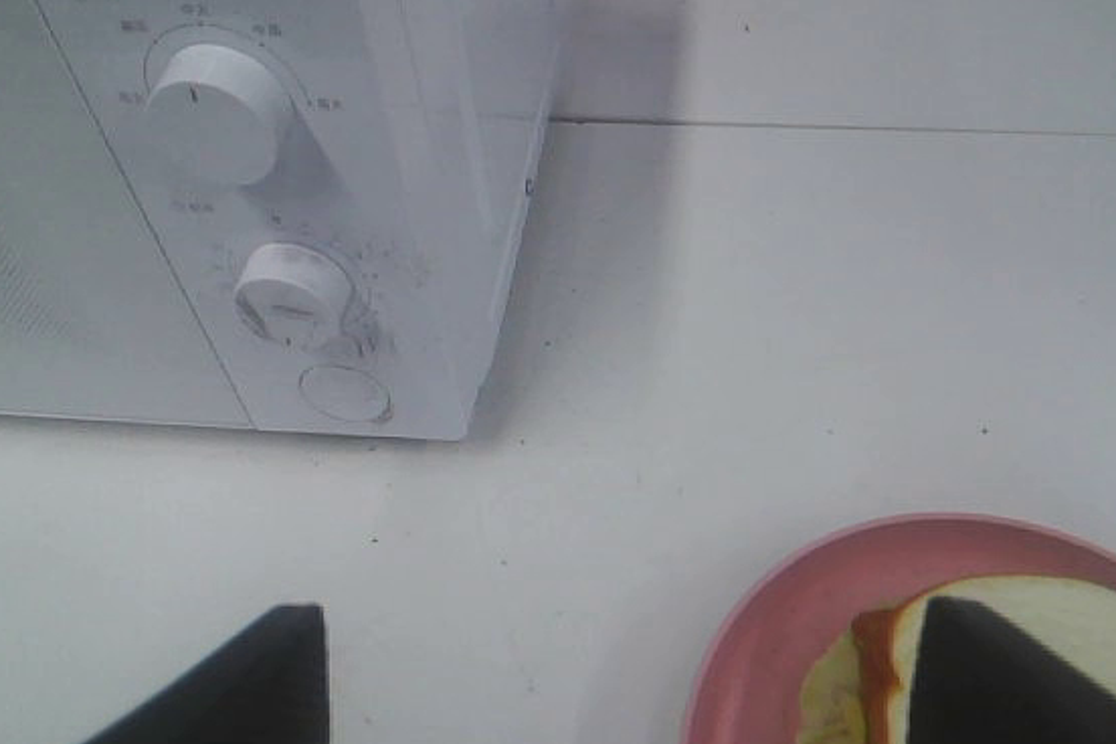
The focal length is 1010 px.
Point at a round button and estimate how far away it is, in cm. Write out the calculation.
Location: (219, 112)
Edge pixels: (196, 174), (241, 53)
Size in pixels = sqrt((241 - 196)^2 + (174 - 53)^2) = 129 px
Physical size: about 3.9 cm
Distance = focal length * physical size / size in pixels = 1010 * 3.9 / 129 = 30.5 cm
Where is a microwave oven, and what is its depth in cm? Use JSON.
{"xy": [253, 176], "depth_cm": 30.1}
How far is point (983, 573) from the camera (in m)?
0.385
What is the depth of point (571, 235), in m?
0.529
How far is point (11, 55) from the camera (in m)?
0.293
